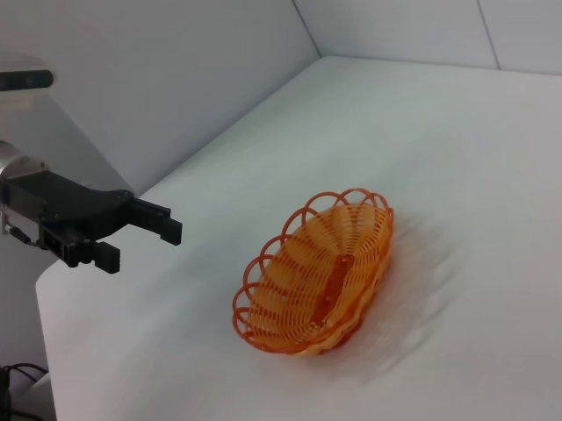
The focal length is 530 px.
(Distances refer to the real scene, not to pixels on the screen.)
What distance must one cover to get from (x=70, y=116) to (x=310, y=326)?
0.609m

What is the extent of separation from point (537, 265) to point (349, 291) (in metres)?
0.165

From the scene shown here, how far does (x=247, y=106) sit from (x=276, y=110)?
0.271ft

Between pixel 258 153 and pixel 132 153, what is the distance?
24.6cm

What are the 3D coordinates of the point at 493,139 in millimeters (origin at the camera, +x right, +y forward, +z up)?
(232, 603, 82)

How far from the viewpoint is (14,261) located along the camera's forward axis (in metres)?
1.359

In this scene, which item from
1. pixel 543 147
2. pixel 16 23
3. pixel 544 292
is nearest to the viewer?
pixel 544 292

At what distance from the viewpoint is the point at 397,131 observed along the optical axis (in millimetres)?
718

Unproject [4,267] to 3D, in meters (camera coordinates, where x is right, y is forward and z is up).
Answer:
(-0.711, 1.353, -0.142)

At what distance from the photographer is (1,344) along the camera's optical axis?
140.8cm

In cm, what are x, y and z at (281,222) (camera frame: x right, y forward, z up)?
(-0.7, 69.6, -1.4)

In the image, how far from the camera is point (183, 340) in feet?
2.030

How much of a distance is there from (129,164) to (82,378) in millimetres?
428

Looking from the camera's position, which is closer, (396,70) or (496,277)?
(496,277)

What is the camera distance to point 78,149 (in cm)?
119.4

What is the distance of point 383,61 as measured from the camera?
2.994 feet

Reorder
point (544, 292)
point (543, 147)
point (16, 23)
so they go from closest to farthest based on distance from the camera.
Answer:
point (544, 292), point (543, 147), point (16, 23)

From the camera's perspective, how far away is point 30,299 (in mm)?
1409

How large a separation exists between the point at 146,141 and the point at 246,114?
20.4 cm

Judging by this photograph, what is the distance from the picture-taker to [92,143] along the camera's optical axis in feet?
3.058

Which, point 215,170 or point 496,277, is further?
point 215,170

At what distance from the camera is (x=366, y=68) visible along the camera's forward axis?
3.036 feet

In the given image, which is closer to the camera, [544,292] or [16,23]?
[544,292]
